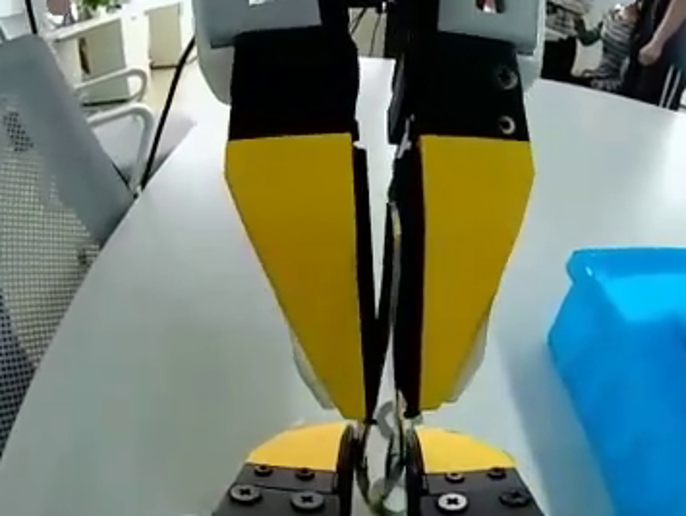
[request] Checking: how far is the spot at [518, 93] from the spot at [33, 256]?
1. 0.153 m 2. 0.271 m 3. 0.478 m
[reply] 2
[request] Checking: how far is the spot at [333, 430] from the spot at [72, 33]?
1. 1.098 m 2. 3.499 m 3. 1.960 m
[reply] 2
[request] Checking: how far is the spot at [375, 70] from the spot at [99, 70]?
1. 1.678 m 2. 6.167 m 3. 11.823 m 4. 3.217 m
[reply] 4
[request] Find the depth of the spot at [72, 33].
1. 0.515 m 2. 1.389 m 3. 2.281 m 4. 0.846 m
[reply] 3
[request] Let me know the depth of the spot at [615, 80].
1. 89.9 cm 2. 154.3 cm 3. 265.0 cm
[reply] 2
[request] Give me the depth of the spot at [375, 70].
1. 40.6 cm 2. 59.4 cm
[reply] 2
